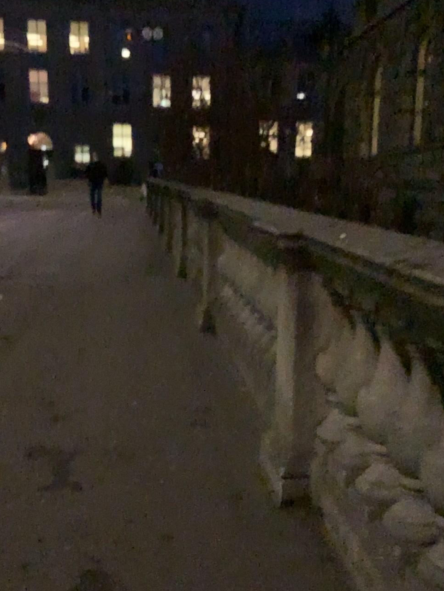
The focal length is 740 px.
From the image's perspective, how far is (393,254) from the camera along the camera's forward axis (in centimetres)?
188

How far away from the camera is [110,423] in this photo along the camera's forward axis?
146 inches

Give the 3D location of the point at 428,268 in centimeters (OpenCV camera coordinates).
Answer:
(46, -6, 164)

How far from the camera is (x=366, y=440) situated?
2449 millimetres

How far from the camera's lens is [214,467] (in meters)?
3.17

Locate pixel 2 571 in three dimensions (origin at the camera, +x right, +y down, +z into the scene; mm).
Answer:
(-703, 889, 2357)

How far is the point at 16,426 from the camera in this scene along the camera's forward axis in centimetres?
368

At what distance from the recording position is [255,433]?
11.8 feet

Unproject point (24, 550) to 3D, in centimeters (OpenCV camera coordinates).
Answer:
(-67, 87, 248)

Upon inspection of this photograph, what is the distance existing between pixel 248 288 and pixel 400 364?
2.66m

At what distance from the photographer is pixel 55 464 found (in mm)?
3206

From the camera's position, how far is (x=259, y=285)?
4.69 m

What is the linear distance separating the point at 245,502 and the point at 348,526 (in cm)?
59

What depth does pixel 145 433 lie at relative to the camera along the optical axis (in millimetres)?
3586
